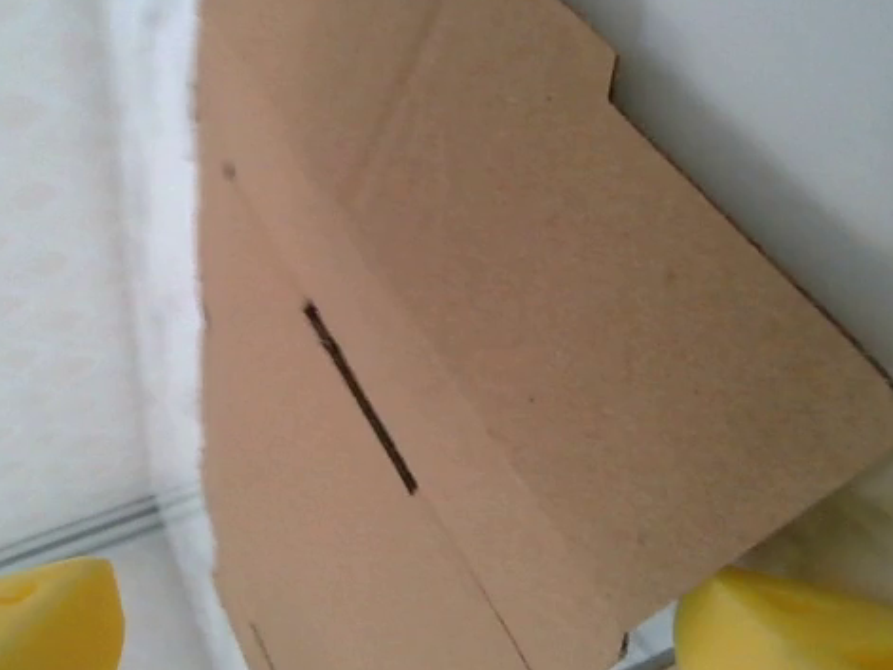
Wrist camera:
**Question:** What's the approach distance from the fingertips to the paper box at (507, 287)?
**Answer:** 4.7 cm.

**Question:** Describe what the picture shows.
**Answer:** A piece of brown cardboard with folds and a dark slit fills most of the view, with yellow gripper tips at the lower corners and pale surfaces around it.

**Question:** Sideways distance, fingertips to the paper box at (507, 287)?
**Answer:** 1.8 cm right.

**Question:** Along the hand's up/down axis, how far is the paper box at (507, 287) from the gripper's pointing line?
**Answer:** 2.3 cm up.

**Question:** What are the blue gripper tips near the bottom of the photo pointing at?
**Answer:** The gripper tips are yellow, not blue.

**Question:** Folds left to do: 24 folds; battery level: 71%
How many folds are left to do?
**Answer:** There are 24 folds left to do.

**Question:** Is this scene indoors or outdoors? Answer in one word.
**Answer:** Indoors

